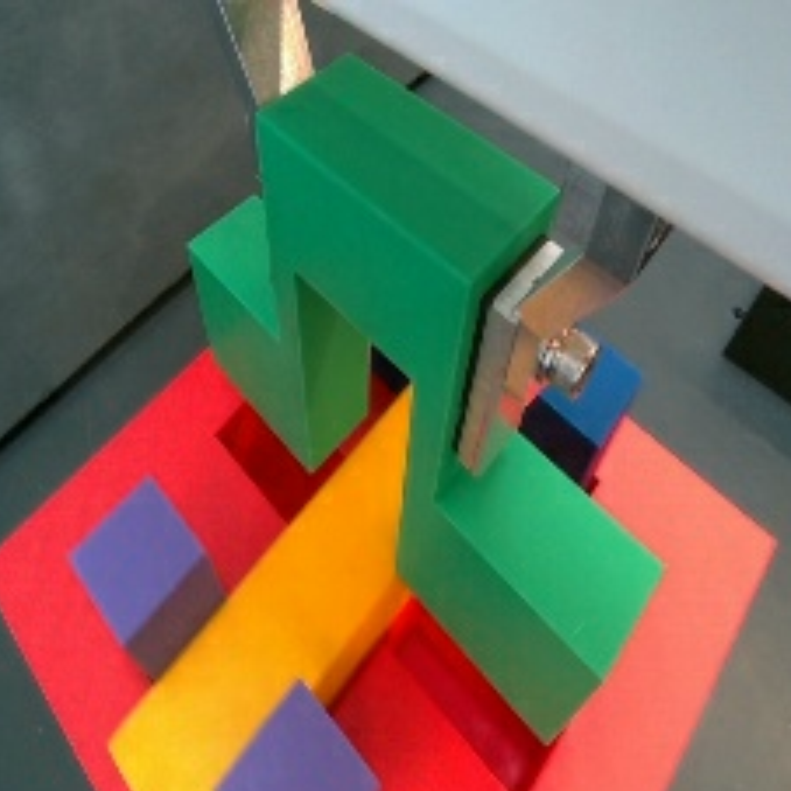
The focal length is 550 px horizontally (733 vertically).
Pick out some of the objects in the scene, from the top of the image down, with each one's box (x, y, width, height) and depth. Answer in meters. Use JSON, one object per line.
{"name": "blue block", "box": [522, 346, 118, 140], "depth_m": 0.177}
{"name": "purple block", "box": [70, 480, 154, 199], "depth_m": 0.159}

